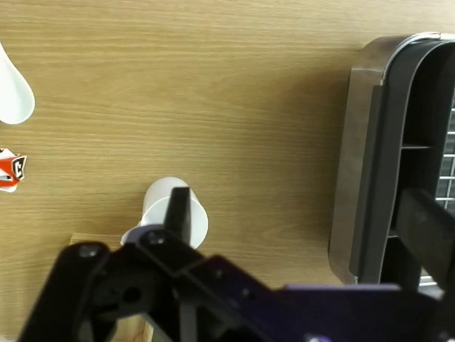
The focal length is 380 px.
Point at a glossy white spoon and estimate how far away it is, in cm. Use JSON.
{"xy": [12, 93], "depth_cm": 42.0}
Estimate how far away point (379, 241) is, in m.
0.41
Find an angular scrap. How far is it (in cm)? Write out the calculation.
Position in the image: (3, 170)
Endpoints: (0, 190), (5, 148)
Span in the image = sqrt((5 - 0)^2 + (190 - 148)^2) = 42 px
Real span ≈ 4.7 cm
Depth = focal length * real span / span in the image = 380 * 4.7 / 42 = 42.5 cm
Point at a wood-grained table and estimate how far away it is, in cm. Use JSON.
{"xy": [204, 96], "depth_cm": 46.9}
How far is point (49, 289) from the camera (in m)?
0.09
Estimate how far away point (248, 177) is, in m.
0.51
